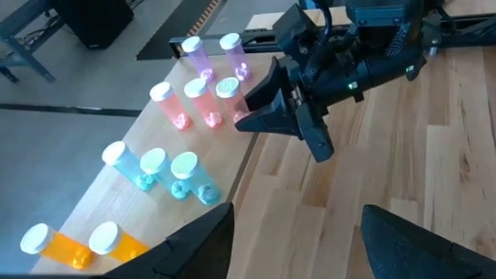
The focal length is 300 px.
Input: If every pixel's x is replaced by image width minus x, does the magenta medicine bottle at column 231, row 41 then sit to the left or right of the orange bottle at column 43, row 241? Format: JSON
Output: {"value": "left"}
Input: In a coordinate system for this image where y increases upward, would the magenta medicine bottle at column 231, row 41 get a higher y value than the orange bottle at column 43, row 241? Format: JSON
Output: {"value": "yes"}
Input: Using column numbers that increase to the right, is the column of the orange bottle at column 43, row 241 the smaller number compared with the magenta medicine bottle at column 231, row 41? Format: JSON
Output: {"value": "yes"}
